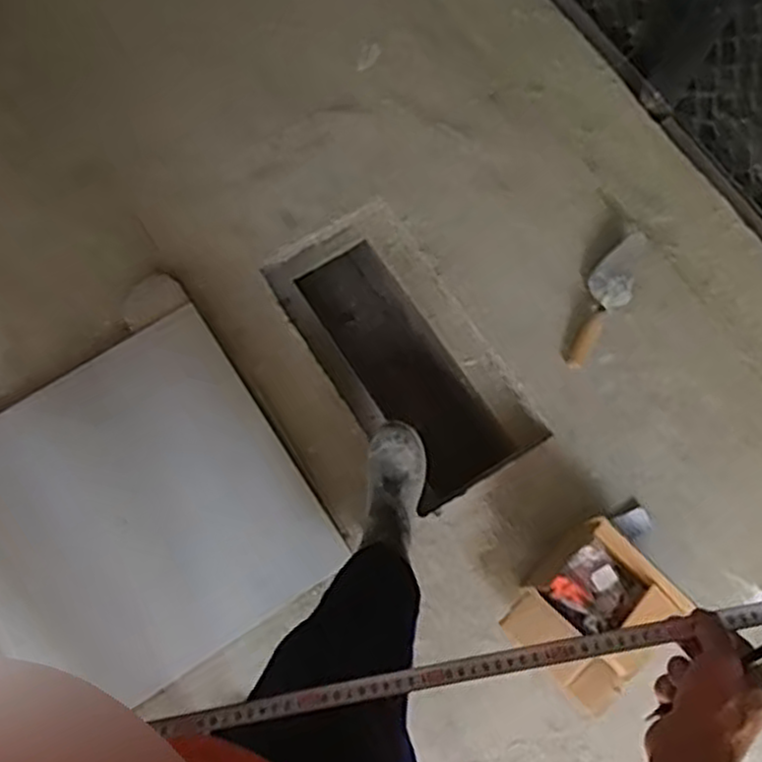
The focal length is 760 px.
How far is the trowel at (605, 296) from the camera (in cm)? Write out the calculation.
Opposite edges: (642, 233), (569, 368)
True size ≈ 30.9 cm
Size in the image = sqrt((642 - 569)^2 + (368 - 233)^2) = 153 px
Distance = focal length * true size / size in the image = 760 * 30.9 / 153 = 153.5 cm
